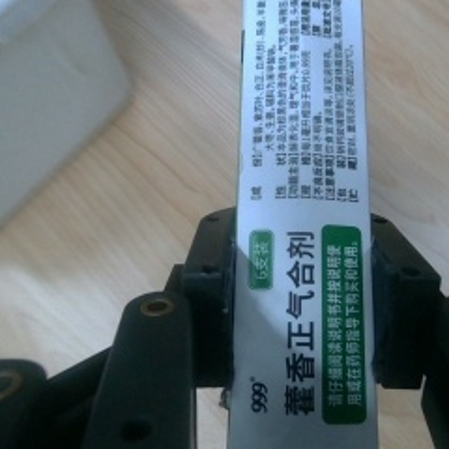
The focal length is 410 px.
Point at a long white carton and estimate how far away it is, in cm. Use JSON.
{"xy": [304, 395], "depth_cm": 7.9}
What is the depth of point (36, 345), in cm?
24.5
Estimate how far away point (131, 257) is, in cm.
25.4
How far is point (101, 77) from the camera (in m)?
0.23
